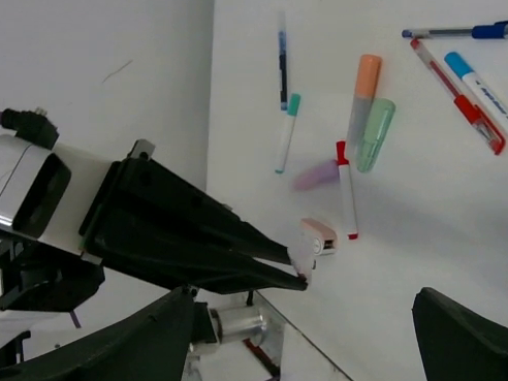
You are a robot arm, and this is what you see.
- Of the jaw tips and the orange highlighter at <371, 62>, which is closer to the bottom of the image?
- The jaw tips.
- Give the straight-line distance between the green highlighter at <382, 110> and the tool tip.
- About 0.34m.
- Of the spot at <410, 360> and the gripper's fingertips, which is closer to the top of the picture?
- The gripper's fingertips.
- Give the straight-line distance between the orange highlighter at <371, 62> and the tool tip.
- About 0.36m.
